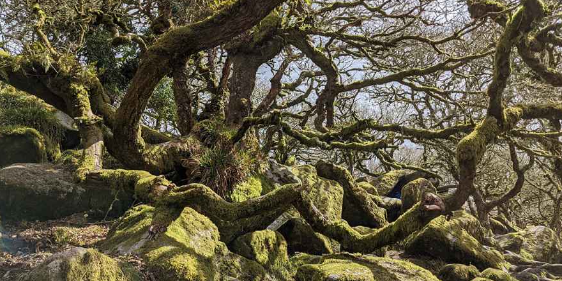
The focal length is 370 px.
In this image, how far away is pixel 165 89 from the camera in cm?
1242

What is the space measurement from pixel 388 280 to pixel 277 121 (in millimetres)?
3009

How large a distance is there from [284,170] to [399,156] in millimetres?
15537

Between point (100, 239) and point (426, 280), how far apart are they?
514 cm

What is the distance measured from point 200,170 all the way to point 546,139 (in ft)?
21.9

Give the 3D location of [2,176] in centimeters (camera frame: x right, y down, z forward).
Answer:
(-540, 70, 716)

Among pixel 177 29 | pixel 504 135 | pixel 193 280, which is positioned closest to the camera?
pixel 193 280

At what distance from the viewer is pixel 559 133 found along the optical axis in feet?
21.7

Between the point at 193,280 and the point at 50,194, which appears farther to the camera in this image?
the point at 50,194

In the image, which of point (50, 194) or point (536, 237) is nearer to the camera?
point (50, 194)

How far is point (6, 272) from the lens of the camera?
4081 mm

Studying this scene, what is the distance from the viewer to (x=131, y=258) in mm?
4305

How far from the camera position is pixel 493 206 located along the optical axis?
1085cm

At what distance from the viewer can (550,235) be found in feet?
33.0

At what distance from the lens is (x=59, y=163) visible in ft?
28.7

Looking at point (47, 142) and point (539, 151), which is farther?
point (47, 142)

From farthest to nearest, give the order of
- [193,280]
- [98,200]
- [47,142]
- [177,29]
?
[47,142] → [98,200] → [177,29] → [193,280]

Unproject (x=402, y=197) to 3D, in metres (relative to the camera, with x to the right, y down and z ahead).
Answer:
(3.36, 1.58, 10.15)

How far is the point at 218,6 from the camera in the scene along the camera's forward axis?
569cm

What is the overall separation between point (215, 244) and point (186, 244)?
2.12 feet

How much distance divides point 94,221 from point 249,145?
141 inches

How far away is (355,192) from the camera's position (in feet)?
31.8

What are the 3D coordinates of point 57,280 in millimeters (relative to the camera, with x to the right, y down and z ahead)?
(-1846, 1160, 3055)
